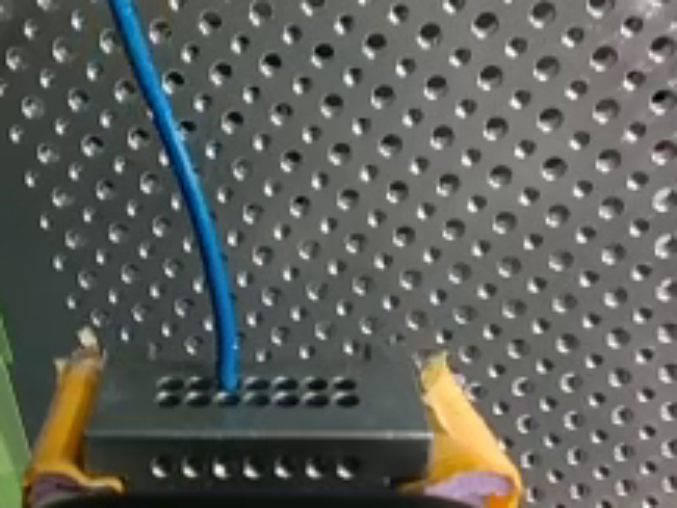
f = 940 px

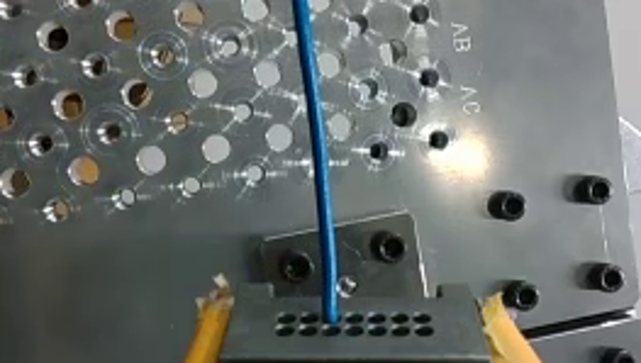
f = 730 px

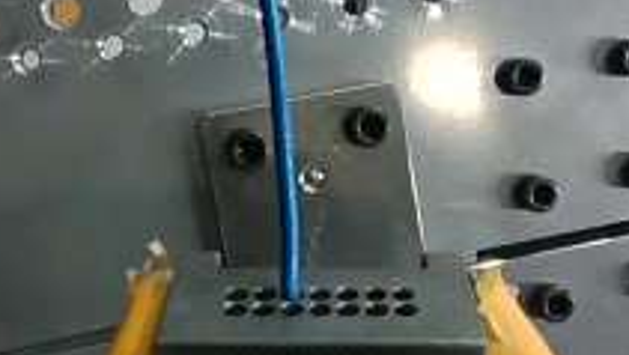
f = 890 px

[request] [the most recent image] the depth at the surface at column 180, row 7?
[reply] ~21.6cm
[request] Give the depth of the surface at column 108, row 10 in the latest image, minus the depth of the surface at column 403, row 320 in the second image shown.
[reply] 9.5cm
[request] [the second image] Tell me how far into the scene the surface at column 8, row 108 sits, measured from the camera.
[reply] ~22.1cm
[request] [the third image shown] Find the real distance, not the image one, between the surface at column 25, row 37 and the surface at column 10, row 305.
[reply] ~6.5cm
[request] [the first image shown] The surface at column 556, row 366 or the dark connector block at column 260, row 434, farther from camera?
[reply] the surface at column 556, row 366
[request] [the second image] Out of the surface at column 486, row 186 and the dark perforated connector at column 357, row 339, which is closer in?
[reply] the dark perforated connector at column 357, row 339
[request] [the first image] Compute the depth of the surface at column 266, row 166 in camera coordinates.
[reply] ~38.3cm
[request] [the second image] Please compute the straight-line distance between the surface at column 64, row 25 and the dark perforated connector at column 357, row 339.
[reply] ~15.3cm
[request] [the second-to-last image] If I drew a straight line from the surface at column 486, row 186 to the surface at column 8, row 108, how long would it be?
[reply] ~14.9cm
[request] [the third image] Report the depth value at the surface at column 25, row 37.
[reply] ~21.1cm
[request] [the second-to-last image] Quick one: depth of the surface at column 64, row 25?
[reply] ~22.2cm
